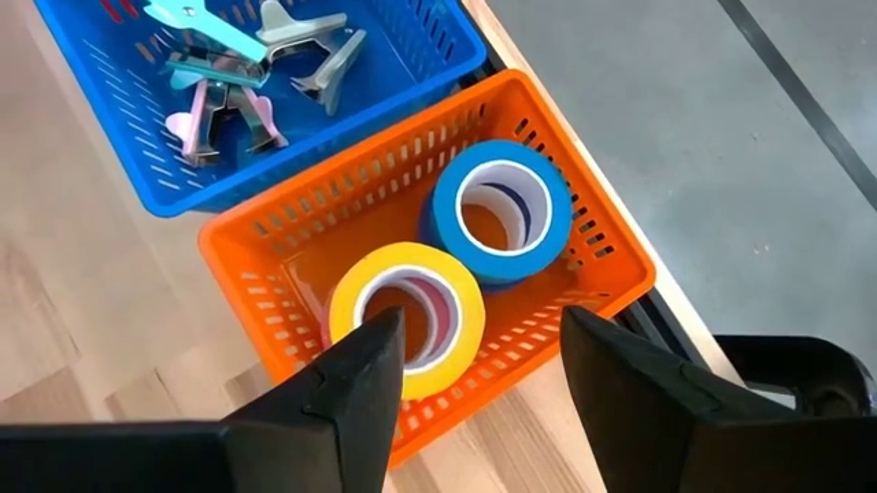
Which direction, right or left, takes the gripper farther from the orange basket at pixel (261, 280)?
right
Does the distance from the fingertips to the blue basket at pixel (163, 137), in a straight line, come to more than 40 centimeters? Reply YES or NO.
NO
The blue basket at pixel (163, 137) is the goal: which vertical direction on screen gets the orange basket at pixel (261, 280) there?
up
